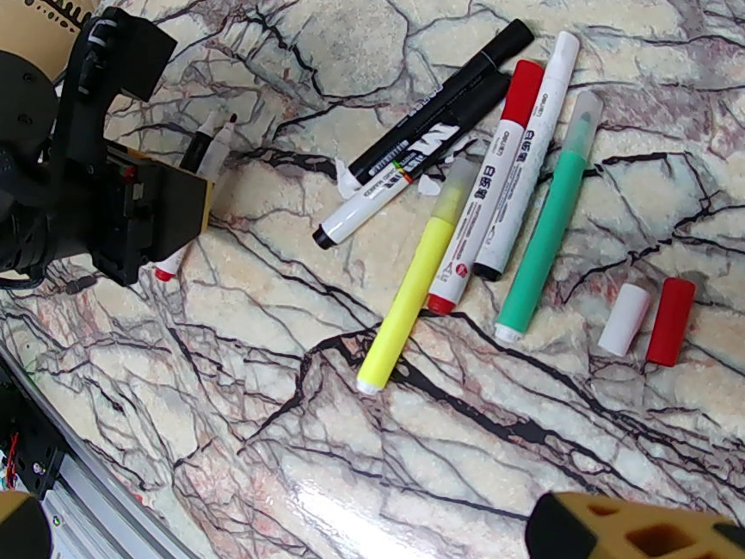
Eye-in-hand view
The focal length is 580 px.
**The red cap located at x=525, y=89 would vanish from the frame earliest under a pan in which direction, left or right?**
left

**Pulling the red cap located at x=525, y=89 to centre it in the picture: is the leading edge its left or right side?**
left

